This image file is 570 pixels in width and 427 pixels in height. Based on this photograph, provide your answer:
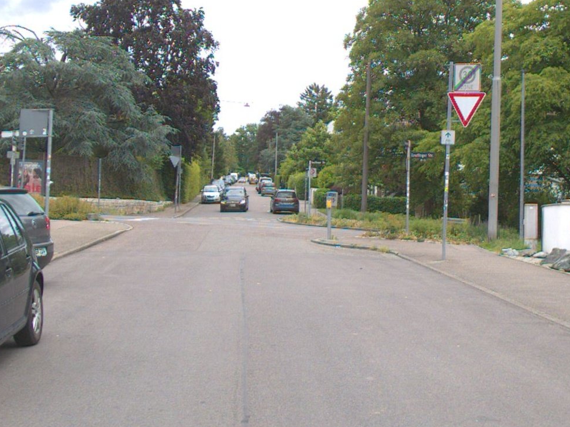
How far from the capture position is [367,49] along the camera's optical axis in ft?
192

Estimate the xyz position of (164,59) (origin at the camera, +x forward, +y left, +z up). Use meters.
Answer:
(69.77, 8.85, 10.83)

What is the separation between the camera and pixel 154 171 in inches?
2806

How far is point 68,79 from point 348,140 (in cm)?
1749

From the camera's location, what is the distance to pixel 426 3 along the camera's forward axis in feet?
183

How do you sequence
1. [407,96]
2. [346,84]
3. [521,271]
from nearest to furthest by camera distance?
[521,271] → [407,96] → [346,84]

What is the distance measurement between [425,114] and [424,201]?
503 centimetres

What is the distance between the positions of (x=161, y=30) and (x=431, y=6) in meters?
25.1

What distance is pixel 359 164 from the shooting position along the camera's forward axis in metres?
58.8

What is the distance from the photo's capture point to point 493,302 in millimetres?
13130

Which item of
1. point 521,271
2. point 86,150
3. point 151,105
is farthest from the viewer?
point 151,105

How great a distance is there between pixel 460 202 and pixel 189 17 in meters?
26.5

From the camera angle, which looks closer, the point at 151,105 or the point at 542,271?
the point at 542,271

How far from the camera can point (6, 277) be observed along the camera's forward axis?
7.58 m

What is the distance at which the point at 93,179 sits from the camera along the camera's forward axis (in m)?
56.0

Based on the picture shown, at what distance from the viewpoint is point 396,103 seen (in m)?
56.1

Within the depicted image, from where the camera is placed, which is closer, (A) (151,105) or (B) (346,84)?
(B) (346,84)

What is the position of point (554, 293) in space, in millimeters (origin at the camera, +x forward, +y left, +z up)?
(14091, -4062, -1151)

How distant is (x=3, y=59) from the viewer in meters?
51.8

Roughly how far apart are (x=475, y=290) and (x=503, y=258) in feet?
21.2

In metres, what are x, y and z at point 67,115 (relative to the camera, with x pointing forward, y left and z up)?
(53.30, 12.12, 5.25)

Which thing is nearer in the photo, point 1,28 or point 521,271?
point 521,271

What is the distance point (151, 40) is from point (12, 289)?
6312 cm
